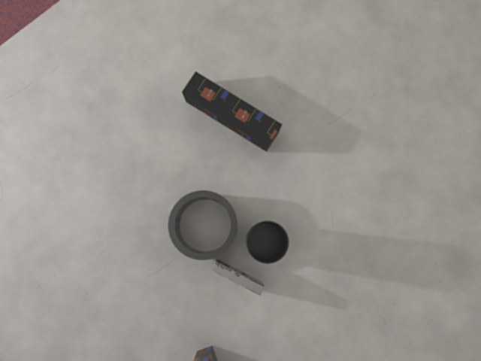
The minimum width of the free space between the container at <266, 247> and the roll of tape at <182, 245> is 0.6 inches.
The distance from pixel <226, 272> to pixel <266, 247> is 3.1 inches.
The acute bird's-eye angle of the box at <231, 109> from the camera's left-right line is 32°.
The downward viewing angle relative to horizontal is 83°.
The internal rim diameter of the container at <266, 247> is 2.0 inches.
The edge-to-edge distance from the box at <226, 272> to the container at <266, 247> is 1.1 inches.
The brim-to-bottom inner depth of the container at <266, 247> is 3.4 inches.
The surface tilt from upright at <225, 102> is 90°.
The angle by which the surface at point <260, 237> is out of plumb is 90°.
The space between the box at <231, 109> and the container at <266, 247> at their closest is 4.1 inches.
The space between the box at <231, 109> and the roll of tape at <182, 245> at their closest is 3.7 inches.
